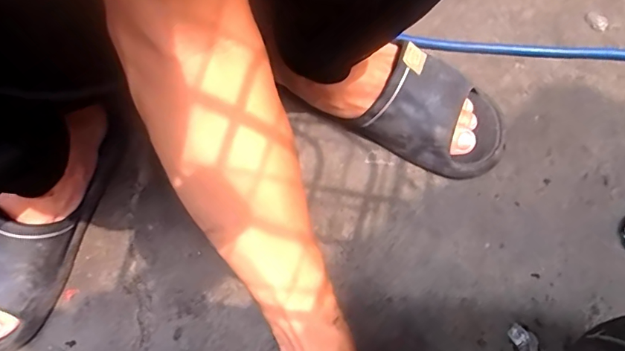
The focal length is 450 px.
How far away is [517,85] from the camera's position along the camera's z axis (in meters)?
0.52

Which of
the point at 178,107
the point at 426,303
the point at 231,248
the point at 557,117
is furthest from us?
the point at 557,117

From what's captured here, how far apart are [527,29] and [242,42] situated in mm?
422

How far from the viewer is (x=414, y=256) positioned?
458 mm

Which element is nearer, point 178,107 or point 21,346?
point 178,107

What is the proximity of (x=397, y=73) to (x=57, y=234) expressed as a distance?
1.208 ft

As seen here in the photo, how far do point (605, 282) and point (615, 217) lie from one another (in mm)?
72

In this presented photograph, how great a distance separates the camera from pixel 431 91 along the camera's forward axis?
458 millimetres

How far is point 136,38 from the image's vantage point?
26.5 centimetres

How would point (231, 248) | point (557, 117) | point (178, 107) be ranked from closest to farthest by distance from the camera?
point (178, 107) → point (231, 248) → point (557, 117)

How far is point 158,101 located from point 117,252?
27.0 centimetres

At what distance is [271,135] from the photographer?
0.29 metres

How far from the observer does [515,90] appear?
0.52 metres

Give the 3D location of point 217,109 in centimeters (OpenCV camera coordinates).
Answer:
(-5.5, -3.9, 27.7)

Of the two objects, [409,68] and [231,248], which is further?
[409,68]

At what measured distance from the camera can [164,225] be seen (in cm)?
50.1

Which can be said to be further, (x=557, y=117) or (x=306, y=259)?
(x=557, y=117)

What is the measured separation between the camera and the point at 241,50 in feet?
0.88

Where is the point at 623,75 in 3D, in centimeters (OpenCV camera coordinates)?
(36.2, -11.7, 50.3)

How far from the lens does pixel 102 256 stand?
0.49 m

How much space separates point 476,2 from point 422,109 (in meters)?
0.21

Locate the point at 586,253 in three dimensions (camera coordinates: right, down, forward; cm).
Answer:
(28.2, 8.0, 43.5)

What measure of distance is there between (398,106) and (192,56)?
240mm
